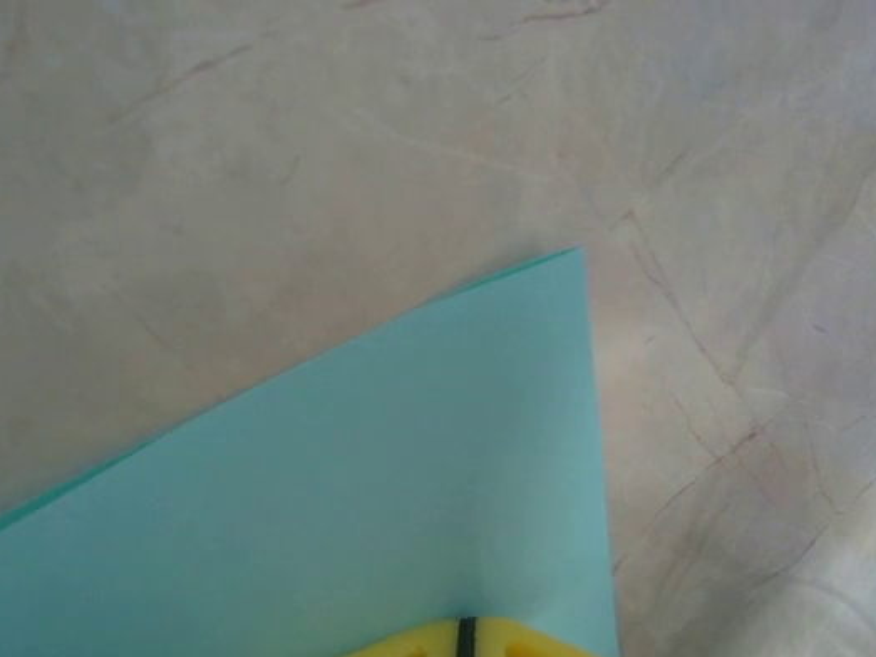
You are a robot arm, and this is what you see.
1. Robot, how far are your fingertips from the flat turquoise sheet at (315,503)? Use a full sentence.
Right now, the flat turquoise sheet at (315,503) is 3.7 centimeters from the gripper tips.
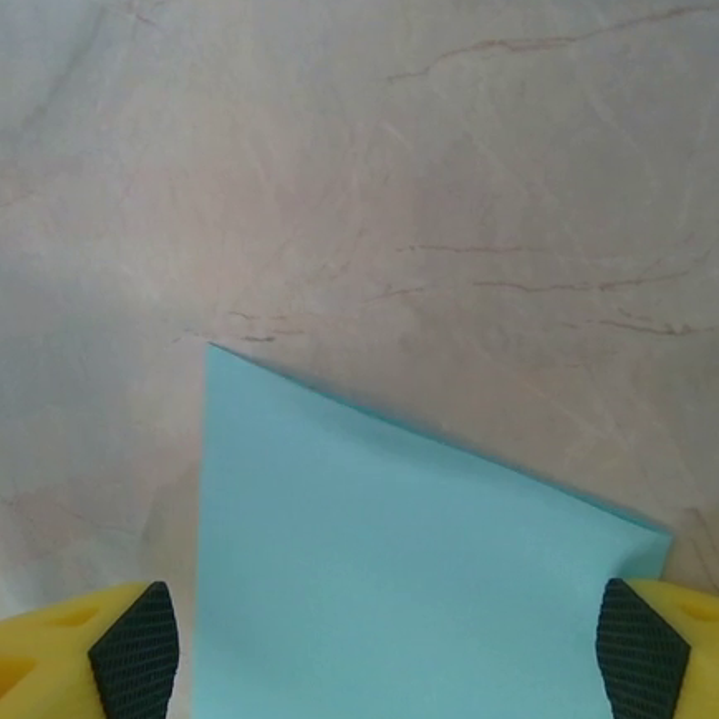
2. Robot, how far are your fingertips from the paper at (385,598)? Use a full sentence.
Right now, the paper at (385,598) is 2.9 centimeters from the gripper tips.
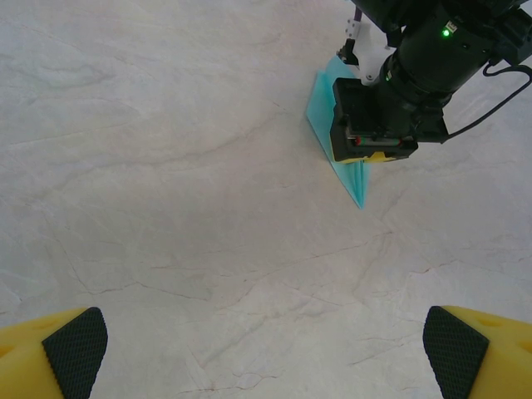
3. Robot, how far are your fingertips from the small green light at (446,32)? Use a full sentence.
Right now, the small green light at (446,32) is 21.6 centimeters from the gripper tips.
